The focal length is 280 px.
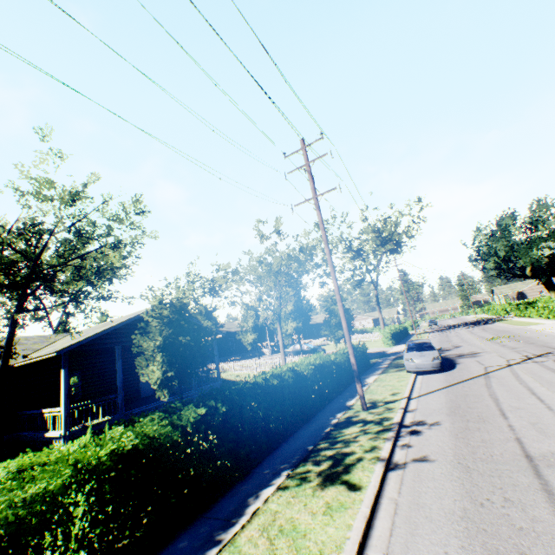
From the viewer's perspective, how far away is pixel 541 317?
3547 centimetres

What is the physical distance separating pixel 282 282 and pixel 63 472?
17659mm

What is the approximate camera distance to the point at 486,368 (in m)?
13.8

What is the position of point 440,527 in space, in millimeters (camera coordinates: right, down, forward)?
(2508, 3839, 4258)

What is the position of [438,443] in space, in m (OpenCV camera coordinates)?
(4.05, 4.18, 6.98)

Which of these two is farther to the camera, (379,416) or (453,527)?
(379,416)

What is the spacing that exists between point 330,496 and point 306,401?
5.71 metres

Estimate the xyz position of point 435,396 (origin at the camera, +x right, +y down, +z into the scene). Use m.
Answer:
(6.19, 4.67, 10.86)

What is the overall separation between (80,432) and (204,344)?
22.1 feet

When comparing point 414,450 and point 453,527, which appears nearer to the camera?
point 453,527

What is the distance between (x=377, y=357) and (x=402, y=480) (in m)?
21.2

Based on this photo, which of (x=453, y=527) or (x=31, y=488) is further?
(x=453, y=527)

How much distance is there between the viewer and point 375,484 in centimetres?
553

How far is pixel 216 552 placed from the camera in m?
4.46

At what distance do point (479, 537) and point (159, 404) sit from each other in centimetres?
1548

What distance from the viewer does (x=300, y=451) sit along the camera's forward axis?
7812 millimetres

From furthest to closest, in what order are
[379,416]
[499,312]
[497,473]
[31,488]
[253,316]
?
[499,312], [253,316], [379,416], [497,473], [31,488]

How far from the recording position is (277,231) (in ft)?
57.5

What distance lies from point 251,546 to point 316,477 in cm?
220

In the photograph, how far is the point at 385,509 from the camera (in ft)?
16.1

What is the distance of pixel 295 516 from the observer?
500 centimetres

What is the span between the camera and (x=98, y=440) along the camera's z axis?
496 centimetres

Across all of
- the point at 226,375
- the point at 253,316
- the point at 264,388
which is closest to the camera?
the point at 264,388
